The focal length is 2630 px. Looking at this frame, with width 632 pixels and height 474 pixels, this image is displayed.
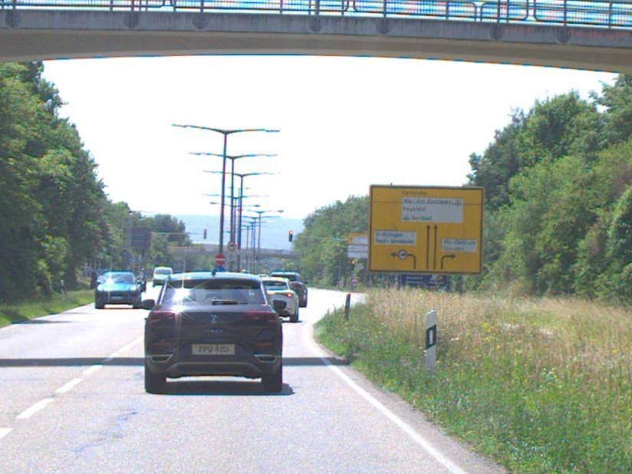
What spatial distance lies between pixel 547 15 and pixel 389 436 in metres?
23.9

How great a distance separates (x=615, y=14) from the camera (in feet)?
155

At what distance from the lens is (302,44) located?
47.9 metres

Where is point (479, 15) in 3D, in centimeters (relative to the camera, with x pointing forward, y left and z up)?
(4686, -290, 390)

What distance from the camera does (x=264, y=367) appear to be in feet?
106

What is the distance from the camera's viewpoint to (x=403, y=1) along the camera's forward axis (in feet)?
153

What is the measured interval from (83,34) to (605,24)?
30.7ft

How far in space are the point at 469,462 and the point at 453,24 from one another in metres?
26.7

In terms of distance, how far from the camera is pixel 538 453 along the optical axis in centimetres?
2001

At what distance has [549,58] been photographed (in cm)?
4950

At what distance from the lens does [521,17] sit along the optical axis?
46928 millimetres

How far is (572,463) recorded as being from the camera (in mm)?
18907

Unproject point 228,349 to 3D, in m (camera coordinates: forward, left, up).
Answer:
(32.02, 1.06, -1.36)

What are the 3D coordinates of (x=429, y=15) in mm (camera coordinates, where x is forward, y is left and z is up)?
(46725, -1996, 3888)

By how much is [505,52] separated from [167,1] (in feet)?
22.4

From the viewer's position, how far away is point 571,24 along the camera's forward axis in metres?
47.1
